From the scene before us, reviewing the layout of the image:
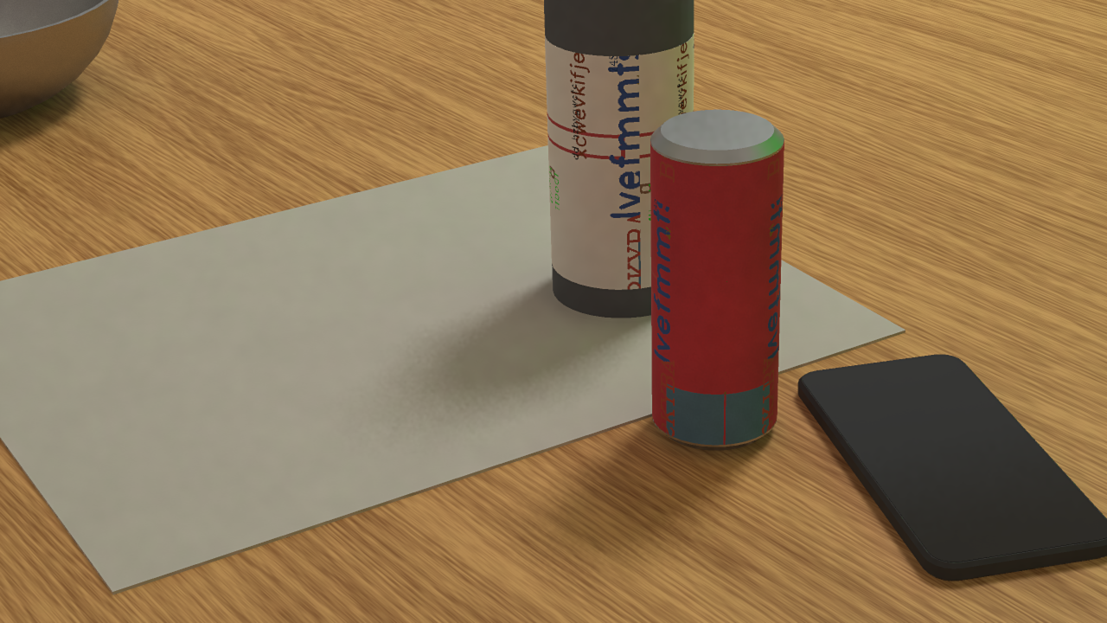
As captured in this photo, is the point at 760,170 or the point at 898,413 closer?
the point at 760,170

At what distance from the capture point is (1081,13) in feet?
4.365

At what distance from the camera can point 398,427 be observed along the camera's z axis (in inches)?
33.10

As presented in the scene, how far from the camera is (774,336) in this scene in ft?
2.636

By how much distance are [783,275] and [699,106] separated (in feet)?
0.810

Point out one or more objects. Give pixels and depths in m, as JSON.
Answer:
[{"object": "can", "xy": [715, 277], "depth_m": 0.776}]

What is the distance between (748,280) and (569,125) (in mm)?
155

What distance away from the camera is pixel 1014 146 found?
1.116m

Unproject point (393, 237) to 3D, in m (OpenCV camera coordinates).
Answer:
(-0.083, -0.039, 1.022)

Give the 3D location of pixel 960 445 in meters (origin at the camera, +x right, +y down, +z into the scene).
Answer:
(0.166, 0.055, 0.801)

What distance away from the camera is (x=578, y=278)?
92.9 cm

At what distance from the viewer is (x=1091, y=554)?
73.5cm

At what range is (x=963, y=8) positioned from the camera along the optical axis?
53.07 inches

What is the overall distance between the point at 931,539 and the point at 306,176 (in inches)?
19.30

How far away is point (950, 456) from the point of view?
2.602 ft

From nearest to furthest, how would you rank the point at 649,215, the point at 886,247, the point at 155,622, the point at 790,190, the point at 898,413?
the point at 155,622, the point at 898,413, the point at 649,215, the point at 886,247, the point at 790,190

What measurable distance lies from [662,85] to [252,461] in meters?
0.249

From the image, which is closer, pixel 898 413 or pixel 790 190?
pixel 898 413
